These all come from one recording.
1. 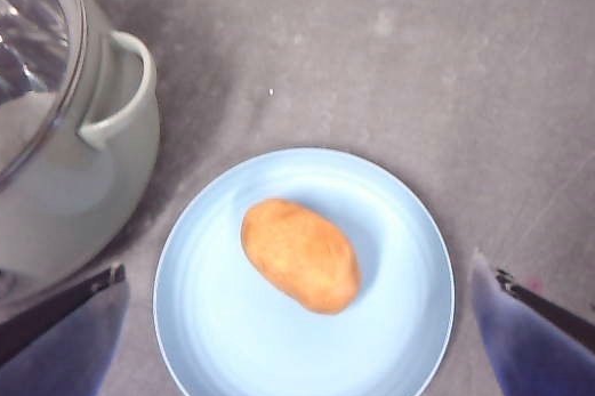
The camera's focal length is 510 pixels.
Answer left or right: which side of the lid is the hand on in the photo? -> Right
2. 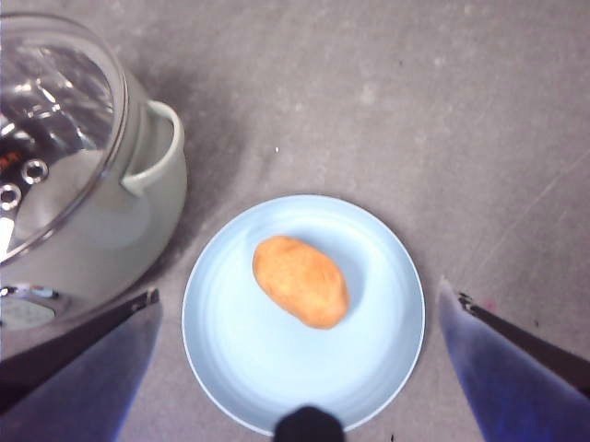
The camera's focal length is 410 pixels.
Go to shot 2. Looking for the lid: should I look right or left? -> Left
